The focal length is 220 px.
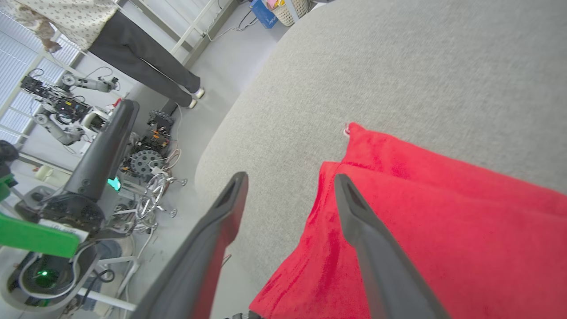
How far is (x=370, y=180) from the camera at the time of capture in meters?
0.17

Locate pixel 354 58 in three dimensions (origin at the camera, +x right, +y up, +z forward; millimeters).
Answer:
(92, 132, 282)

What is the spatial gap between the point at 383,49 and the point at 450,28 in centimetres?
6.6

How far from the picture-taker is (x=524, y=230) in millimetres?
113

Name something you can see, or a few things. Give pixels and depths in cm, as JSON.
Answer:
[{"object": "garment", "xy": [443, 213], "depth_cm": 13.5}]

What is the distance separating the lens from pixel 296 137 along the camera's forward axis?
0.938ft

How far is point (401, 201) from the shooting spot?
0.491 feet

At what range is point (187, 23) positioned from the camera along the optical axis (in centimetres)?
229.2

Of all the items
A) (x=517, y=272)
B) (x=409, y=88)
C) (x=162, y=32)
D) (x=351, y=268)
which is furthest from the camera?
(x=162, y=32)

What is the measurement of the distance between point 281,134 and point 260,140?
0.04m

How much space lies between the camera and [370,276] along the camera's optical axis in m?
0.07

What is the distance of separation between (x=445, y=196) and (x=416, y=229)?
29mm

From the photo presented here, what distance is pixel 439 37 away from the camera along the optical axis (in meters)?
0.22

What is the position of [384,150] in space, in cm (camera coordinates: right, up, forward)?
(7.9, 0.7, 17.2)

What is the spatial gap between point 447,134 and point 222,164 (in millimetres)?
319

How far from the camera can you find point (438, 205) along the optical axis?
13.8 cm

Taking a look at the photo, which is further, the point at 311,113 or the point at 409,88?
the point at 311,113

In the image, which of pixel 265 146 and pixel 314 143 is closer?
pixel 314 143
